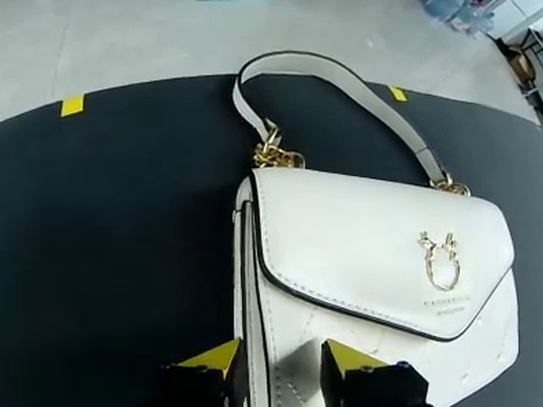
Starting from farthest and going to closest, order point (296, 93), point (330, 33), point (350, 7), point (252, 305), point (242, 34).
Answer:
point (350, 7) > point (330, 33) > point (242, 34) > point (296, 93) > point (252, 305)

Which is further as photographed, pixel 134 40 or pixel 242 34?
pixel 242 34

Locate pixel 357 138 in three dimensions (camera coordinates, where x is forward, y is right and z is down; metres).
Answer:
(0.220, 0.067, -0.053)

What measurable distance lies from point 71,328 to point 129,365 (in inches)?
1.52

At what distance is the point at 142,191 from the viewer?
0.16m

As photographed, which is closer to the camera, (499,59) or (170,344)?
(170,344)

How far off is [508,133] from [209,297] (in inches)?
20.09

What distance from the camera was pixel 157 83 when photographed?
7.09 inches

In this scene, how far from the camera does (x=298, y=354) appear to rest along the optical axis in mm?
109

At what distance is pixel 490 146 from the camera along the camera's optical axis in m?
0.31

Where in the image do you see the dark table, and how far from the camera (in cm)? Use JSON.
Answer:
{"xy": [52, 272], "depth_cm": 12.5}

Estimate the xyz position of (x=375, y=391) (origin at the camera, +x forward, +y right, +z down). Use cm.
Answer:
(6.9, 3.1, 5.5)

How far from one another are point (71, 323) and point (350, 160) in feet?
0.70

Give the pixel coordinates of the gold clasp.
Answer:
[442, 261]

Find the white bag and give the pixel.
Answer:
(379, 258)

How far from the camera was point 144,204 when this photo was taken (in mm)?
155

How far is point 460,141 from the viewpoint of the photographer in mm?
280

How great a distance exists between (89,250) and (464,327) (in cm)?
21.6

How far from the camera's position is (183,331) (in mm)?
140

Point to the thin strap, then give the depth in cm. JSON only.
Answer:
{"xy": [349, 78], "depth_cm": 22.6}

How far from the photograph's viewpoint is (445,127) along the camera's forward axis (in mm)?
275
